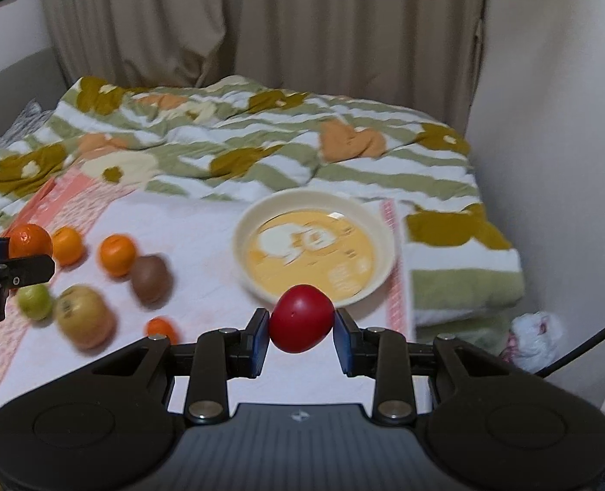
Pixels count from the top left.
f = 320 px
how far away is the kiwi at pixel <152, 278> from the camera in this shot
0.337 m.
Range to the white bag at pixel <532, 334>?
0.600 m.
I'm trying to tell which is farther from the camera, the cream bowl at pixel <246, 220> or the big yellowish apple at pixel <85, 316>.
The cream bowl.
